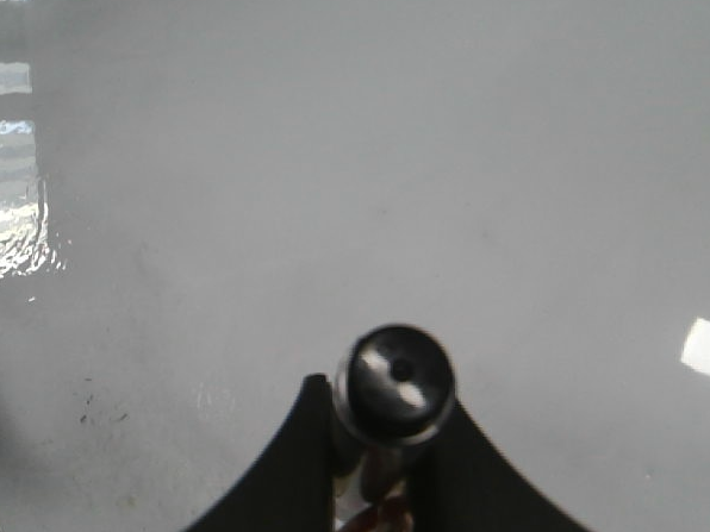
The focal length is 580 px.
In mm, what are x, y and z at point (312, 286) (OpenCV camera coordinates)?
(-22, 10, 301)

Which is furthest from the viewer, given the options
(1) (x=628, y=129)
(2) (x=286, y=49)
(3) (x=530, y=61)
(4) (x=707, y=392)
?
(2) (x=286, y=49)

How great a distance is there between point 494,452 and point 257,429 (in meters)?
0.206

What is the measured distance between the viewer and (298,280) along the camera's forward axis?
30.7cm

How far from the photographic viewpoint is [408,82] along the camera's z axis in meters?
0.354

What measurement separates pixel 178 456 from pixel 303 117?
8.45 inches

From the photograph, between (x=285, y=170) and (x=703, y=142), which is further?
(x=285, y=170)

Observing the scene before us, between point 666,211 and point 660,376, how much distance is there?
0.075 m

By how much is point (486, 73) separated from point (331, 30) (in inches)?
5.29

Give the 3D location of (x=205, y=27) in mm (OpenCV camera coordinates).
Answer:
(-123, -196, 481)

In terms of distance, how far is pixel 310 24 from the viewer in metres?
0.426

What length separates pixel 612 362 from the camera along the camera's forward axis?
0.749 ft

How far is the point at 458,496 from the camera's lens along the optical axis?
7.1cm

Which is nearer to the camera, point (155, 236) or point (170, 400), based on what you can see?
point (170, 400)

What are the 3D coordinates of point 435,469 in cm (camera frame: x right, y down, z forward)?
(1.1, 2.7, 7.8)

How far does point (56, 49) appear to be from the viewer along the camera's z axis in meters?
0.565

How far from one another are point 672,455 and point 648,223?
9.7 cm

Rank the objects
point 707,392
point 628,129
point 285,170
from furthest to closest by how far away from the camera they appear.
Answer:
1. point 285,170
2. point 628,129
3. point 707,392

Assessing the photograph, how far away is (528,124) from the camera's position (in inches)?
11.89

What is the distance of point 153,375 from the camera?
0.309 m

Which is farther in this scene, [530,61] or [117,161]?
[117,161]

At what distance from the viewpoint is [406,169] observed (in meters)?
0.319

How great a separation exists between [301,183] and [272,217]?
27 mm
